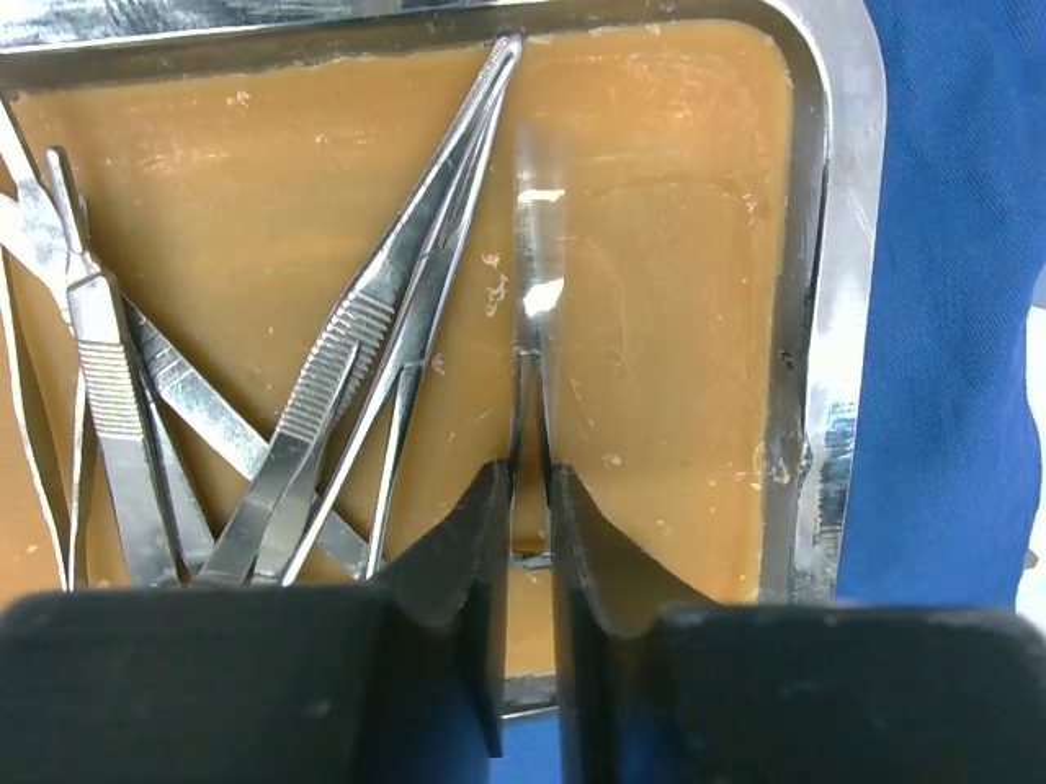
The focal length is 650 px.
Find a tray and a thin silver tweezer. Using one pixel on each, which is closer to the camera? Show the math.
Tray: pixel (59, 44), depth ≈ 10.2 cm
Thin silver tweezer: pixel (278, 498), depth ≈ 14.2 cm
Comparison: 10.2 < 14.2
Closer to the camera: tray
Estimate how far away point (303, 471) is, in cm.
14.0
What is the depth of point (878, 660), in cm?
3.2
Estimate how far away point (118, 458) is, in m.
0.14
